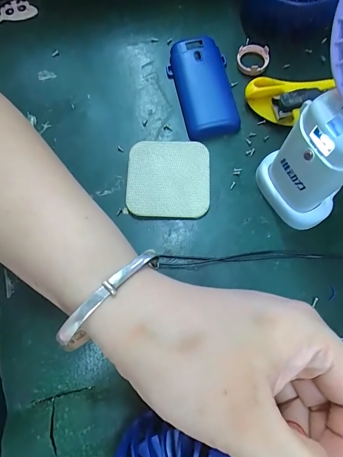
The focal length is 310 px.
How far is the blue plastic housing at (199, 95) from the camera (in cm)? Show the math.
Opposite edges: (188, 39), (212, 138)
Physical size ≈ 8.6 cm
Apparent size = √((212 - 188)² + (138 - 39)²) = 102 px
Depth = focal length × physical size / apparent size = 310 × 8.6 / 102 = 26.1 cm
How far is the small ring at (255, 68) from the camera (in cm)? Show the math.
Opposite edges: (236, 60), (269, 60)
Physical size ≈ 2.9 cm
Apparent size = 269 - 236 = 33 px
Depth = focal length × physical size / apparent size = 310 × 2.9 / 33 = 27.2 cm
